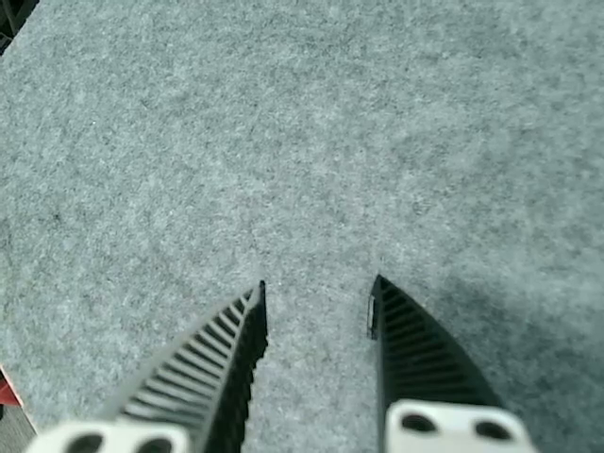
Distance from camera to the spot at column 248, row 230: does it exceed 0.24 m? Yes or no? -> No.
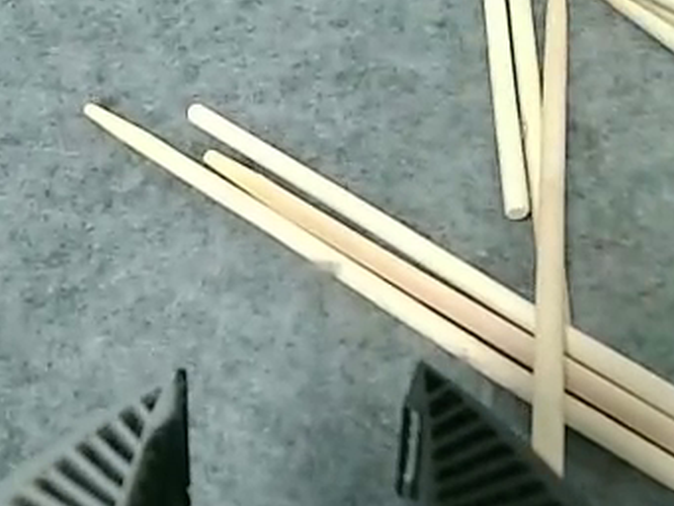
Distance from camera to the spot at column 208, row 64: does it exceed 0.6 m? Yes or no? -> No.
